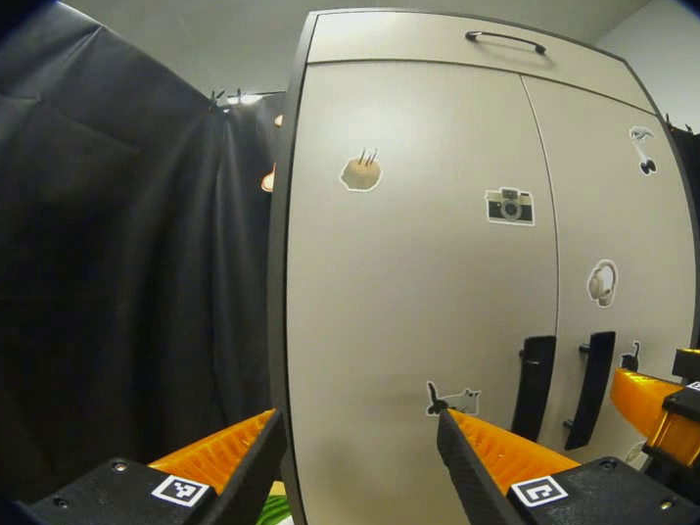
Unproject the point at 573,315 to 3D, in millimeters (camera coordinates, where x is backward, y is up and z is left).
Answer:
(-245, -57, -217)

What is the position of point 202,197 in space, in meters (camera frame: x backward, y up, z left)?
(-0.799, 0.211, 0.418)

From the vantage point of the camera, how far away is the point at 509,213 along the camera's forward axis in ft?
0.854

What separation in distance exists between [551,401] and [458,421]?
0.661ft

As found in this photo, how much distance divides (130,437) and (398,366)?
623 millimetres

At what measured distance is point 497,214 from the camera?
0.261m

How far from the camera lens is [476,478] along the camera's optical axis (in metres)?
0.075

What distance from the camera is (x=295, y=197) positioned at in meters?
0.280

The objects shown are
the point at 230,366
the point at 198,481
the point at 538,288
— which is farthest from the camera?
the point at 230,366

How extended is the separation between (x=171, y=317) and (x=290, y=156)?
0.603 m

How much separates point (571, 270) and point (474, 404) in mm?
173

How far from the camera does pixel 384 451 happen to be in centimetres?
25.2

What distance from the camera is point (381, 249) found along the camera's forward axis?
10.58 inches

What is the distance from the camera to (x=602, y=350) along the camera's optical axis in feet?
0.698

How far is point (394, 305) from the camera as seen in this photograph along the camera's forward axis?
0.865 feet

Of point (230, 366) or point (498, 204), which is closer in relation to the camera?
point (498, 204)

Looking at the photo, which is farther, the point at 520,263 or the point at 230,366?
the point at 230,366

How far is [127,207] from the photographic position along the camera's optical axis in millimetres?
545

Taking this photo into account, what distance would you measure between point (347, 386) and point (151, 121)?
78.6 cm

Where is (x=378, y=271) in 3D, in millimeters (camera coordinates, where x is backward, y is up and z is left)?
(-267, -9, -24)

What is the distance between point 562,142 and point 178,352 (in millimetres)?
864

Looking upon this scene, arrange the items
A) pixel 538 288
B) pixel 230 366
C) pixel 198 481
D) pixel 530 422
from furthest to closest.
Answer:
1. pixel 230 366
2. pixel 538 288
3. pixel 530 422
4. pixel 198 481
